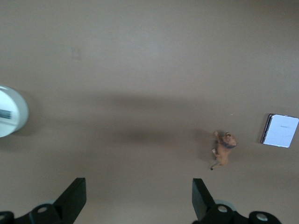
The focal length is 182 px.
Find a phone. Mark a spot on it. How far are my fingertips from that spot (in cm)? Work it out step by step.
Where the fingertips would meet: pixel (139, 182), depth ≈ 16.4 cm
Phone: pixel (280, 131), depth ≈ 47.9 cm
Ahead = object depth − fingertip depth = 47.9 − 16.4 = 31.5 cm
Right of the fingertips ≈ 35.6 cm
Down from the fingertips ≈ -1.6 cm
Distance = √(ahead² + right² + down²) = √(31.5² + 35.6² + (-1.6)²) = 47.6 cm
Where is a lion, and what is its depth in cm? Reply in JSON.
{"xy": [224, 149], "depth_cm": 44.2}
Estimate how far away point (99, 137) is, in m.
0.464
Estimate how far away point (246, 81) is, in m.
0.455
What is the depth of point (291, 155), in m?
0.515
